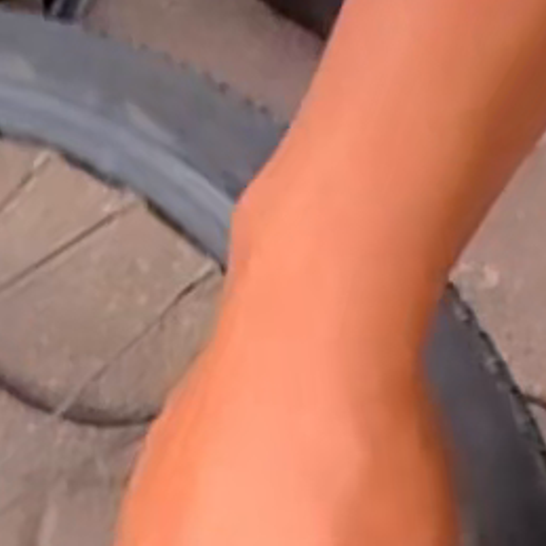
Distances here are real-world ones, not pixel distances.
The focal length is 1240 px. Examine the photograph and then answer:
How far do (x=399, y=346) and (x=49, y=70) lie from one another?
0.897 ft

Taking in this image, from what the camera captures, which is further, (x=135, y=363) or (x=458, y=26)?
(x=135, y=363)

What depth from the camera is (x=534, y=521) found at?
356mm

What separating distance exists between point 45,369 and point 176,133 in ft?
0.47

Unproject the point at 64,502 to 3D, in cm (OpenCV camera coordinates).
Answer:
(-8.9, 9.8, 52.8)

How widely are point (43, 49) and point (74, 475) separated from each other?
0.18 m

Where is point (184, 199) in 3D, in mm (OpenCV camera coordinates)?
(-33, -27, 460)

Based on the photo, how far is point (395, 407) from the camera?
11.07 inches

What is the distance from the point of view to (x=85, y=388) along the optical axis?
0.55 metres

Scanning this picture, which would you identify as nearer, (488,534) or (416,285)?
(416,285)

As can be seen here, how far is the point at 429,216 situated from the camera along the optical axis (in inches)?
10.91

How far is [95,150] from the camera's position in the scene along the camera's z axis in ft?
1.59

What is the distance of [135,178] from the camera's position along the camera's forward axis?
1.554 feet

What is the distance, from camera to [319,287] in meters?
0.27

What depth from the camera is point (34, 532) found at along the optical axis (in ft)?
1.71

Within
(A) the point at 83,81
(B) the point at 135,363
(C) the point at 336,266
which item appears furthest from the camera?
(B) the point at 135,363

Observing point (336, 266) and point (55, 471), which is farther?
point (55, 471)

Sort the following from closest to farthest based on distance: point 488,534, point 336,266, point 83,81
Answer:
point 336,266
point 488,534
point 83,81

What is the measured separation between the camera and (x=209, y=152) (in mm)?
467

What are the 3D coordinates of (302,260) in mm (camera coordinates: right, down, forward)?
(6, -3, 275)

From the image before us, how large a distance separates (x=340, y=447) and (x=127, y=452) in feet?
0.91

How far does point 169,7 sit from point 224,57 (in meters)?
0.05

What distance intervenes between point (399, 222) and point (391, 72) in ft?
0.11
